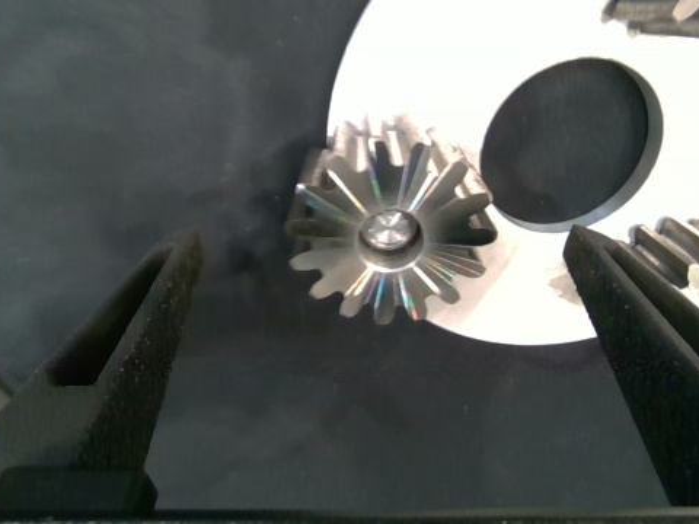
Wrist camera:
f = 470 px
**Question:** Please determine whether point (610,296) is closer to the camera than point (259,403).
(A) No
(B) Yes
**Answer:** (B)

**Question:** Please determine whether point (424,425) is closer to the camera than point (243,105).
(A) Yes
(B) No
**Answer:** (B)

**Question:** Please determine whether point (379,373) is closer to the camera than point (214,210).
(A) Yes
(B) No
**Answer:** (B)

**Question:** What's the spatial distance between point (610,296) and point (243,105)?
(A) 63mm
(B) 110mm
**Answer:** (B)

**Question:** How far does point (367,338) lie from the point of view of this shot?
(A) 178mm
(B) 355mm
**Answer:** (A)

